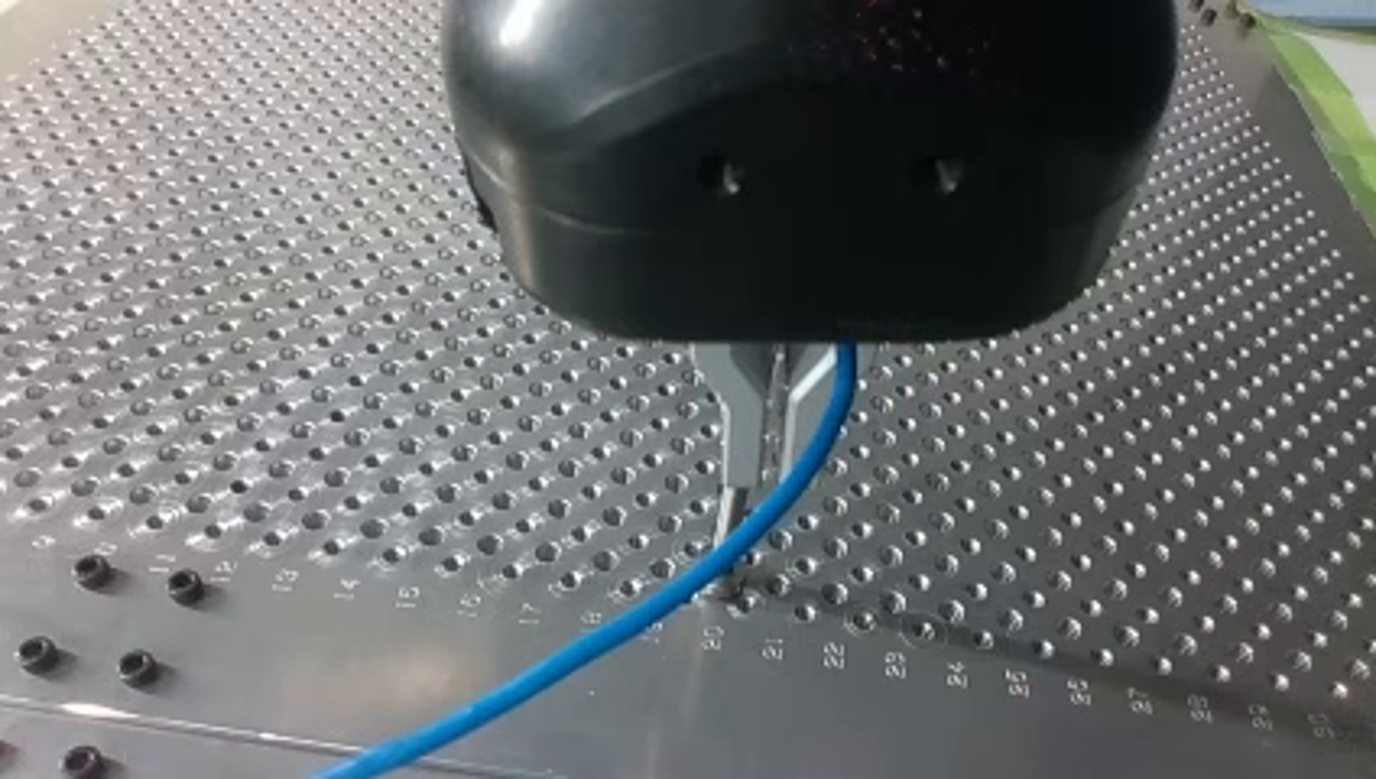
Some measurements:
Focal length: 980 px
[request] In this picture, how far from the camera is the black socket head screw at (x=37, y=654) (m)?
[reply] 0.290
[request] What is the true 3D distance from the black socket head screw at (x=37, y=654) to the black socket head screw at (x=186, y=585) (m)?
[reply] 0.043
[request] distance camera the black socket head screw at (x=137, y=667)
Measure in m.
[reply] 0.292
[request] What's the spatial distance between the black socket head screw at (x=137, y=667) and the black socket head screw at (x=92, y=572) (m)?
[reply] 0.041
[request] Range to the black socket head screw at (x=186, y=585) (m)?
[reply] 0.312
